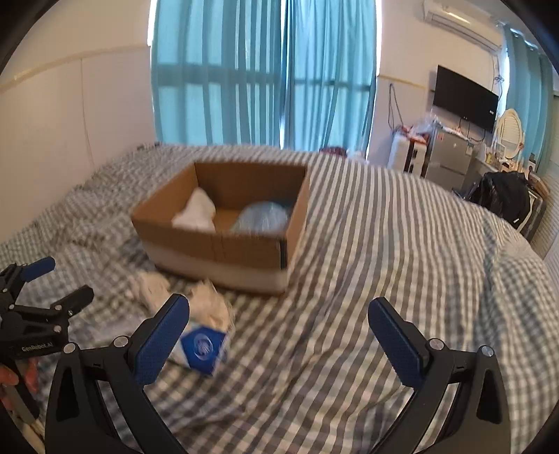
Hey, which is nearer the camera, the spot at x=363, y=291 or the spot at x=425, y=114?
Going with the spot at x=363, y=291.
what is distance of the spot at x=411, y=276 to the camera
(Unit: cm)
Depth: 25.9 cm.
Looking at this photo, is the spot at x=315, y=231 or the spot at x=144, y=88 farther from where the picture was taken?
The spot at x=144, y=88 lies farther out.
Camera distance of the spot at x=353, y=358 (cm)?
Looks like 18.8 cm.
